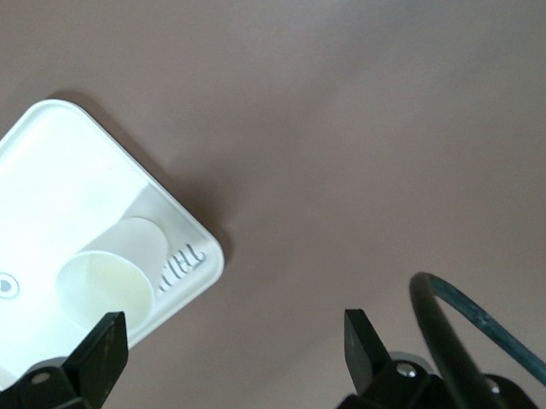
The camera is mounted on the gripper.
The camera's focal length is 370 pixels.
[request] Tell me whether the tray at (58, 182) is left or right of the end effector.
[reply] From what I can see, left.
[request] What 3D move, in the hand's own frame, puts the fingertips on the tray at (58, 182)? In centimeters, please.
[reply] Go 16.8 cm left, 3.9 cm up and 17.4 cm forward.
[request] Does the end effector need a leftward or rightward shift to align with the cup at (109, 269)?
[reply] Going by the photo, left.
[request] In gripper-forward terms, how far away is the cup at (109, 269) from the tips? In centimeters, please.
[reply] 14.6 cm or so.
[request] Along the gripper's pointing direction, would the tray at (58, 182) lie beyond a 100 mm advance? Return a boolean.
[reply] True
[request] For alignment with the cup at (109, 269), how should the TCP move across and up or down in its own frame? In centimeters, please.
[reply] To line the gripper up with the cup at (109, 269) in its own frame, it should move 11.4 cm left and 3.2 cm down.
